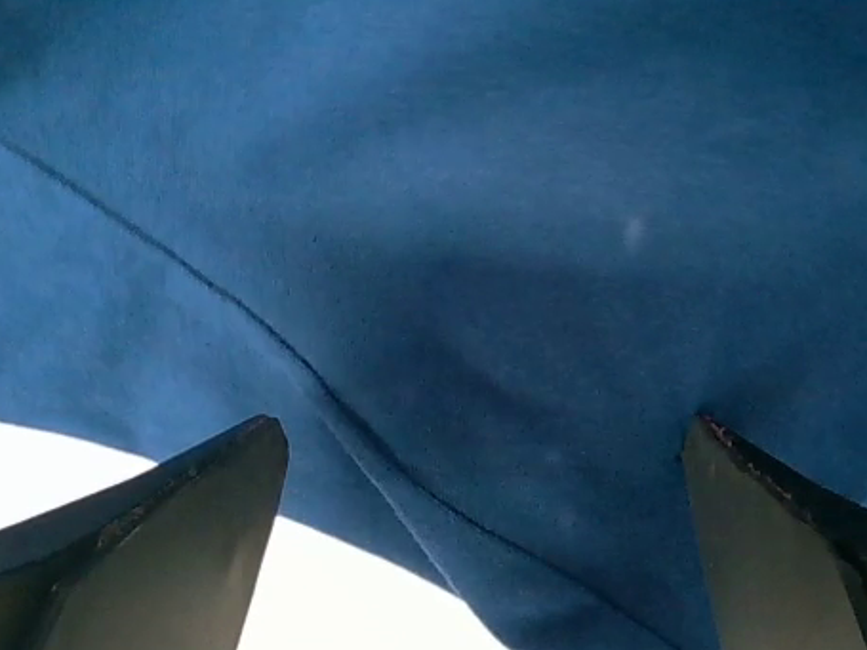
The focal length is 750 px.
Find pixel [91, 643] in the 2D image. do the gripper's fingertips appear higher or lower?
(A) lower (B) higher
B

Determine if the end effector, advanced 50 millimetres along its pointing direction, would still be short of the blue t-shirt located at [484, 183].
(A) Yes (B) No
B

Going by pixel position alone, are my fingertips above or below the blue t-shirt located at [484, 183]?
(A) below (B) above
A

